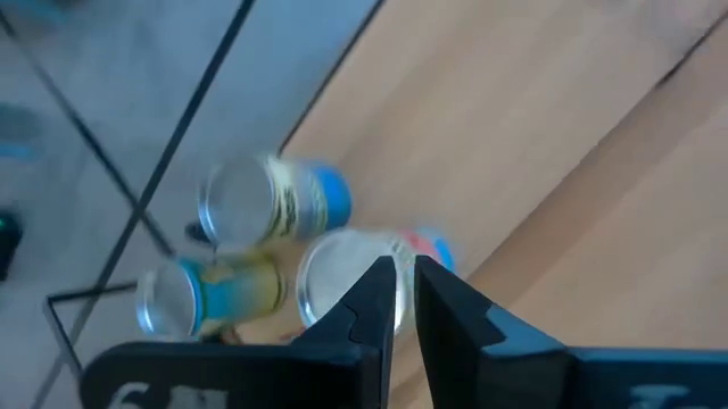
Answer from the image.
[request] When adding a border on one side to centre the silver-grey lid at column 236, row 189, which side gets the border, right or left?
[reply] Left.
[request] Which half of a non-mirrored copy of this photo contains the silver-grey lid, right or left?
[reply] Left.
